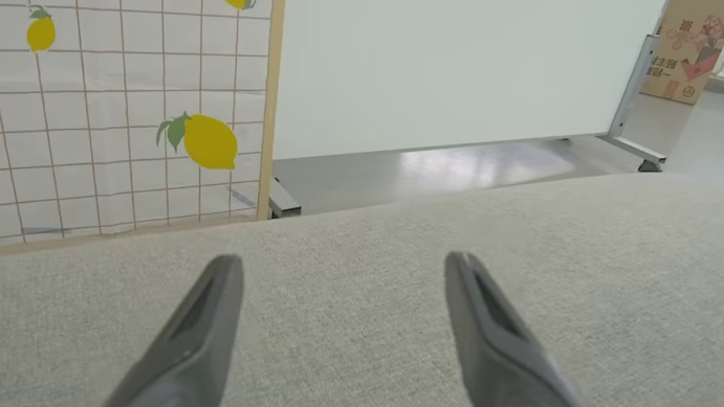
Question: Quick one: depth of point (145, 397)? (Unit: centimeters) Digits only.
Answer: 7

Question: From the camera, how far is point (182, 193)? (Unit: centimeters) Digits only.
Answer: 75

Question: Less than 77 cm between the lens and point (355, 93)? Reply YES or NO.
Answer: NO

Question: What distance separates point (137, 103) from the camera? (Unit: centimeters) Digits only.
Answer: 66

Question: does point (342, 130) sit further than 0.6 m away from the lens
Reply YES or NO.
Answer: YES

